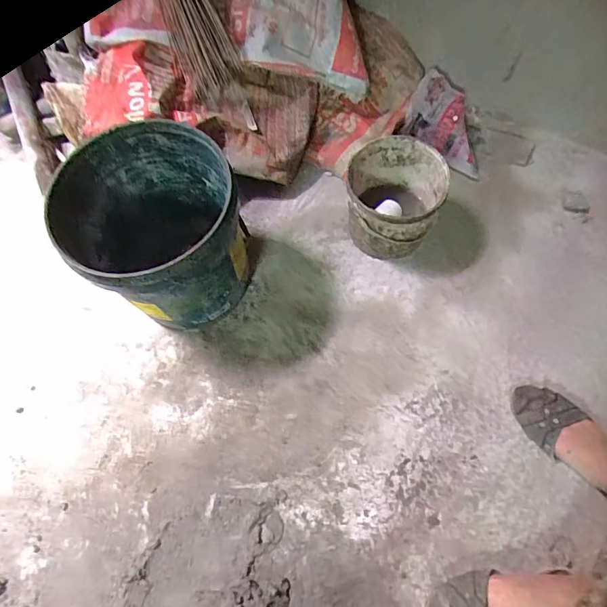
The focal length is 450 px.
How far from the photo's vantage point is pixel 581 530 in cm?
80.0

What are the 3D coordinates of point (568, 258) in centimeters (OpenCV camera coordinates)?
(58.3, -9.9, 98.0)

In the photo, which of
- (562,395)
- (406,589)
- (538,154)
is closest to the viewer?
(406,589)

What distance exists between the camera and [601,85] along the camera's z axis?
1.085 metres

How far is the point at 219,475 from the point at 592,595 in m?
0.640

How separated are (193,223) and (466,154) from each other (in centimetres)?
65.3

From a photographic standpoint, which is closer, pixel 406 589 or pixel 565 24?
pixel 406 589

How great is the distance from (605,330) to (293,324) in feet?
2.130

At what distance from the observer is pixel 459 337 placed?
942 mm

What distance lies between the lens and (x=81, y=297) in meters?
1.017

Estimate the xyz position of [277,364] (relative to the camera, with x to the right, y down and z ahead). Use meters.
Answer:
(-0.055, 0.128, 0.937)

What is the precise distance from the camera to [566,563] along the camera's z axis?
2.534 ft

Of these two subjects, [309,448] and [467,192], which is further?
[467,192]

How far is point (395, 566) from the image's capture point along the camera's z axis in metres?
0.789

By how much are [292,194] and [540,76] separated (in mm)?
645

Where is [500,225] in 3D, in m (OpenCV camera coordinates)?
(0.439, -0.173, 0.993)

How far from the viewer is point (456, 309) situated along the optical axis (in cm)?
96.1

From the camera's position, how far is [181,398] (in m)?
0.924

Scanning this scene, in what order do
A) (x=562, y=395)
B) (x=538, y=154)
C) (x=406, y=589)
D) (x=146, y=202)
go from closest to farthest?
(x=406, y=589)
(x=562, y=395)
(x=146, y=202)
(x=538, y=154)

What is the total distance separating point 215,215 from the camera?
0.990m

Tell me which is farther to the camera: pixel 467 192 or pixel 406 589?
pixel 467 192

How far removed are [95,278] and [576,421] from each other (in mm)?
880

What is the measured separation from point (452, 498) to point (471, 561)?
0.343 ft
